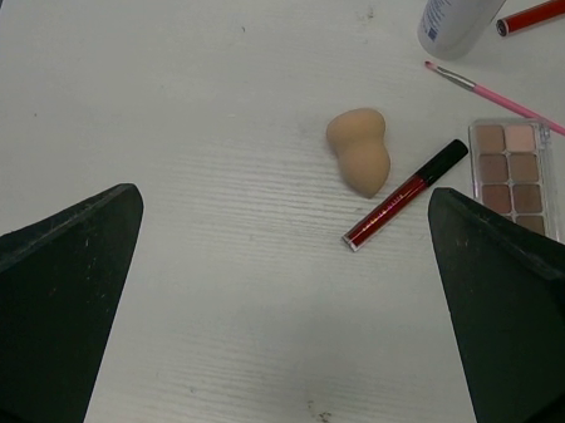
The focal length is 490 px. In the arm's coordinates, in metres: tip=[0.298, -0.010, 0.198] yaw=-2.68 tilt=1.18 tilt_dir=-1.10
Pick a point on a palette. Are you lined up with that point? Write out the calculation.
Palette: pixel (512, 171)
Spot straight below the gripper: (299, 246)
Offset right in the image ≈ 0.144 m
Offset up in the image ≈ 0.049 m
Image right, in the arm's axes = (cos(yaw), sin(yaw)) = (cos(-2.68), sin(-2.68)) = (-0.895, -0.445)
Image up, in the arm's axes = (-sin(yaw), cos(yaw)) = (0.445, -0.895)
Move = offset right × image right + offset up × image up = 0.144 × (-0.895, -0.445) + 0.049 × (0.445, -0.895) = (-0.107, -0.108) m
New position = tip + move = (0.298, -0.010) + (-0.107, -0.108) = (0.191, -0.118) m
Distance to move = √((-0.107)² + (-0.108)²) = 0.152 m
Lined up (within 0.02 m)? 0.152 ≥ 0.02, so no
